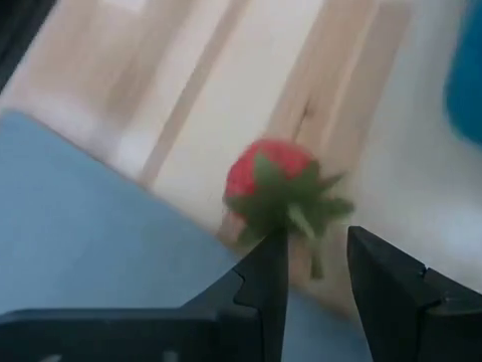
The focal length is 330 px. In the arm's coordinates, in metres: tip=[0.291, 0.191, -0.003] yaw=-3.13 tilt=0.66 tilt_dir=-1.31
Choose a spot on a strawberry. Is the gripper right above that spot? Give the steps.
Strawberry: at (270, 186)
Spot straight below the gripper: (321, 240)
Gap right in the picture ≈ -0.018 m
Gap up in the picture ≈ 0.019 m
Picture right, in the arm's axes = (cos(yaw), sin(yaw)) = (cos(-3.13), sin(-3.13)) = (-1.000, -0.012)
Picture up, in the arm's axes = (-sin(yaw), cos(yaw)) = (0.012, -1.000)
Move = gap right · picture right + gap up · picture up = -0.018 · (-1.000, -0.012) + 0.019 · (0.012, -1.000) = (0.018, -0.019) m
New position = tip + move = (0.291, 0.191) + (0.018, -0.019) = (0.309, 0.172) m
Length of the move = √(0.018² + (-0.019)²) = 0.026 m
Lined up (within 0.02 m)? 0.026 ≥ 0.02, so no
